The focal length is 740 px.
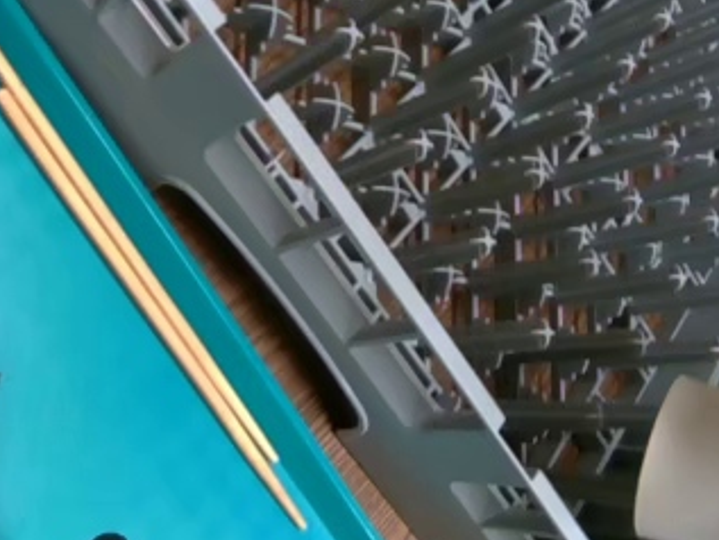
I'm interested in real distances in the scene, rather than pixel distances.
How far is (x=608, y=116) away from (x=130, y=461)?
0.39 m

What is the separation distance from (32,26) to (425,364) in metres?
0.21

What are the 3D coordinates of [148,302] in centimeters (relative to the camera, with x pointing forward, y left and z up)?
(31.5, 9.3, -1.4)

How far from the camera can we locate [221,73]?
0.26m

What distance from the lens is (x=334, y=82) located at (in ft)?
1.23

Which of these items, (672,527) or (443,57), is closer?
(672,527)

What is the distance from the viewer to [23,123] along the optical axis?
0.29m

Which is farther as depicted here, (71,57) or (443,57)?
(443,57)

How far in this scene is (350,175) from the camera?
0.36 metres

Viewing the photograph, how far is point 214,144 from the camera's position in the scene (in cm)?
28.5

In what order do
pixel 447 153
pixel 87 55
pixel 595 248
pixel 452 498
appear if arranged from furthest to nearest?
1. pixel 595 248
2. pixel 447 153
3. pixel 452 498
4. pixel 87 55

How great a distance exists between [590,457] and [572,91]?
0.23 metres

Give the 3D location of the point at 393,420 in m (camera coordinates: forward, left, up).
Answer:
(0.338, -0.015, -0.069)

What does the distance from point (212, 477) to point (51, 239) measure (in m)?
0.13

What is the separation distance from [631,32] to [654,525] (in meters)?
0.33

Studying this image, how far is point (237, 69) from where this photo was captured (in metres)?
0.25

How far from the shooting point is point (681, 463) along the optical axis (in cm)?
31.8

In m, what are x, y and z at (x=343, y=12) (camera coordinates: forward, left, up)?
(0.411, 0.010, 0.140)

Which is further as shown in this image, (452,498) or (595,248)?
(595,248)

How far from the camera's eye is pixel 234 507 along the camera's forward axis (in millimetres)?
330

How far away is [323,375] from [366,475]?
0.06 metres

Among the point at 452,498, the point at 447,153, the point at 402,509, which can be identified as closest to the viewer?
the point at 452,498

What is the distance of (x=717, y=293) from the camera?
0.52 meters
